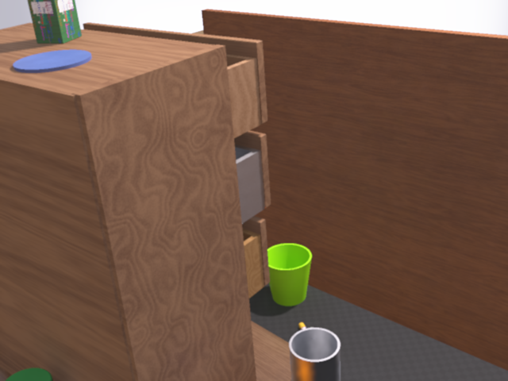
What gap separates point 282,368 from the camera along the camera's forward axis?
977 mm

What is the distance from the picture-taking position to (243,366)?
90.4 cm

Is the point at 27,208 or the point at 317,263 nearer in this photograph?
the point at 27,208

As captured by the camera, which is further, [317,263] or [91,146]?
[317,263]

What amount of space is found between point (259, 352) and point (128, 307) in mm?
384

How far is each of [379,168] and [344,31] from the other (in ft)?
0.904

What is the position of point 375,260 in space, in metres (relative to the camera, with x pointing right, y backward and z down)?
(0.262, -1.321, 0.151)

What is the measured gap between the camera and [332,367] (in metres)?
0.849

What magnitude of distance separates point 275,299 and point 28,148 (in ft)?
1.949

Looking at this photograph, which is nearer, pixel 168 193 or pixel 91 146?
pixel 91 146

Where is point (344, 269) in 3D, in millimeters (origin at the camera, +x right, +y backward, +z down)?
(205, -1397, 179)

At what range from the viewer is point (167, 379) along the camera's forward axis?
77.2cm

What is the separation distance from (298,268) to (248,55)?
0.422 metres

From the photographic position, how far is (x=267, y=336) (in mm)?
1051

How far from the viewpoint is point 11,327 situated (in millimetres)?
924

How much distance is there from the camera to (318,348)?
0.910 metres

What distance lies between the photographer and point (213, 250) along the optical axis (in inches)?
30.92
